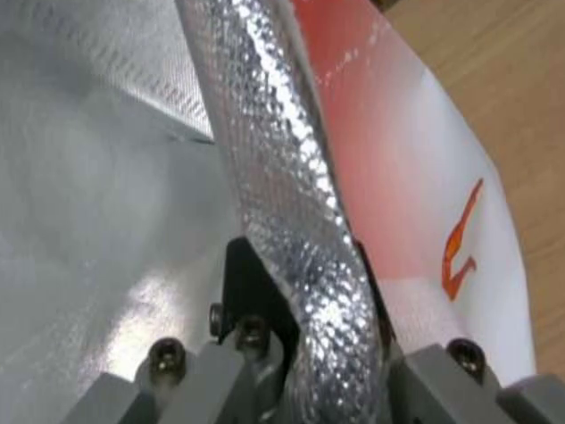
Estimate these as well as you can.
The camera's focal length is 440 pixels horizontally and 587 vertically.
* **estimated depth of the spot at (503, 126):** 40.5 cm
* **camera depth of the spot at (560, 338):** 30.0 cm
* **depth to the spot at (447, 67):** 48.0 cm
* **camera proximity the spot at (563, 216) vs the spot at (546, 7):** the spot at (563, 216)
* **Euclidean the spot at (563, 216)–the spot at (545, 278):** 4.2 cm
